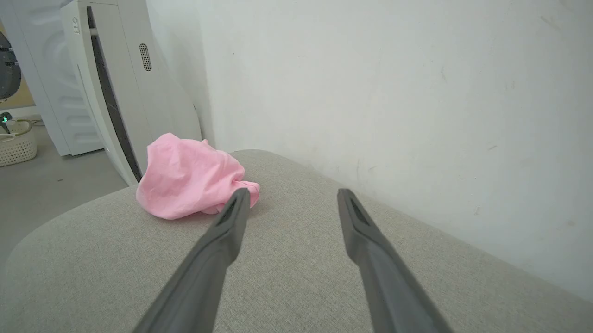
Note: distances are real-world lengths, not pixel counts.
Quick check: how far is the point at (540, 213) from the point at (491, 131)?
16.4 cm
Quick check: how far is the point at (263, 108) from the point at (521, 286)?
71.9 cm
Quick check: how far is the point at (412, 153) from the point at (135, 15)?
88.9 cm
What's the range from the camera to the point at (491, 131)?
38.0 cm
For the point at (412, 153) and the point at (135, 15), whose distance to the camera is larger?
the point at (135, 15)
What's the depth of the point at (540, 213) in this frame?
36.9 cm
For this image, determine the depth of the point at (263, 108).
76.5 cm
Could you estimate how far the point at (56, 138) is from the camera?
115.2 cm
